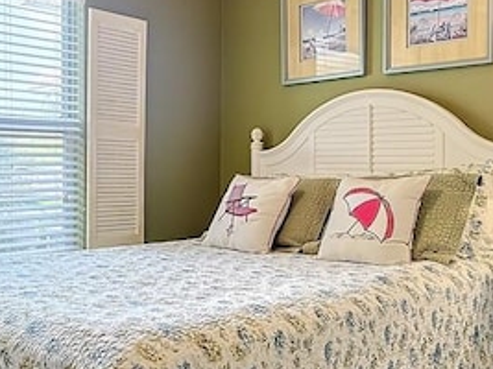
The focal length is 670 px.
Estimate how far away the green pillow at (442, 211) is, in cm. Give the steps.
Endpoints: (456, 170), (430, 260)
Physical size: about 38.6 cm
Apparent size = sqrt((456 - 430)^2 + (260 - 170)^2) = 94 px
Depth = focal length * physical size / apparent size = 670 * 38.6 / 94 = 275.1 cm
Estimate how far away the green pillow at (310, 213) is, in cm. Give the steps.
Endpoints: (322, 177), (293, 249)
Physical size: about 36.5 cm
Apparent size = sqrt((322 - 293)^2 + (249 - 177)^2) = 78 px
Depth = focal length * physical size / apparent size = 670 * 36.5 / 78 = 313.5 cm
